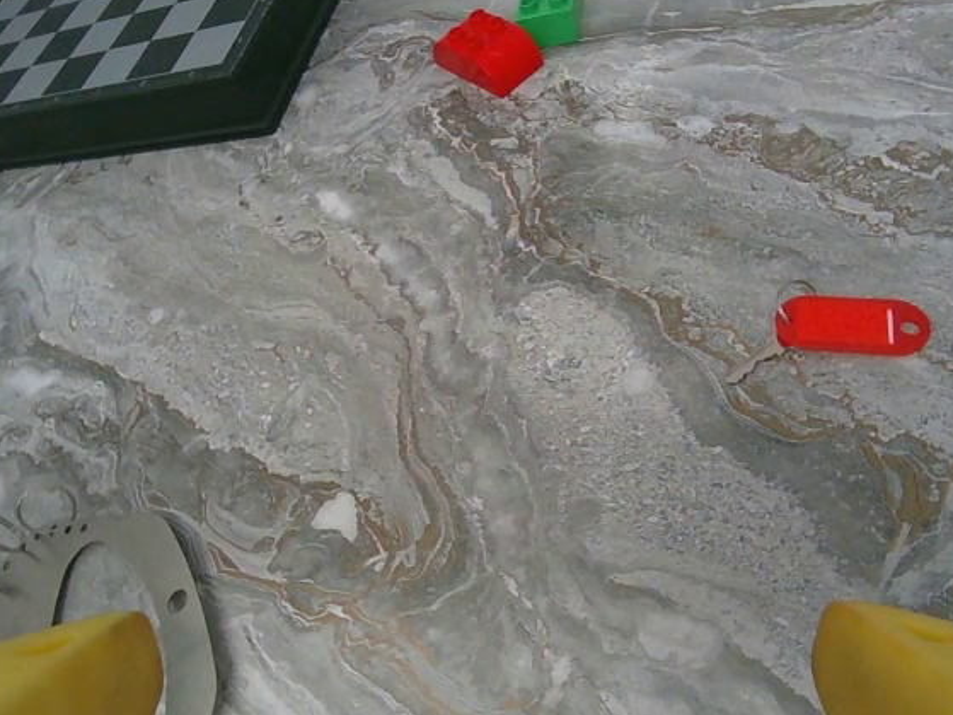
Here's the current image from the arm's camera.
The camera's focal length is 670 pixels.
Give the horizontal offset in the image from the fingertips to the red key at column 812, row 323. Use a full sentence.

The off-center distance of the red key at column 812, row 323 from the gripper centerline is 0.116 metres to the right.

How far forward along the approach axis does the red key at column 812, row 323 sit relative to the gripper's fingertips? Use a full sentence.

In the gripper's forward direction, the gap from the tips to the red key at column 812, row 323 measures 0.150 metres.

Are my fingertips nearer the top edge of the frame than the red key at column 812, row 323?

No.

